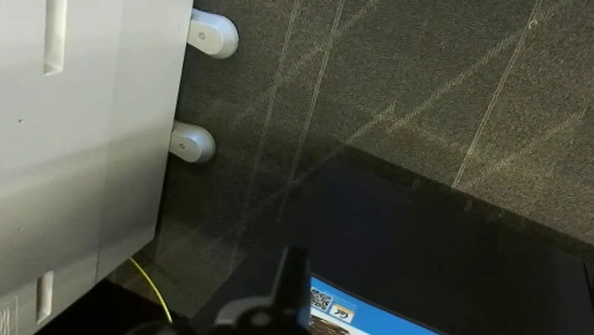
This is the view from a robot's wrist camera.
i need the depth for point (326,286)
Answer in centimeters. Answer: 62.7 centimeters
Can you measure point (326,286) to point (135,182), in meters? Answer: 0.568 meters
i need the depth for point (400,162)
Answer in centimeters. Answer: 98.1 centimeters
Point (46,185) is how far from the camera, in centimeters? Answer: 83.1 centimeters
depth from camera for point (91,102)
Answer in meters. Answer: 0.854 meters
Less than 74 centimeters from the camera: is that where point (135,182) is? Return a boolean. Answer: false
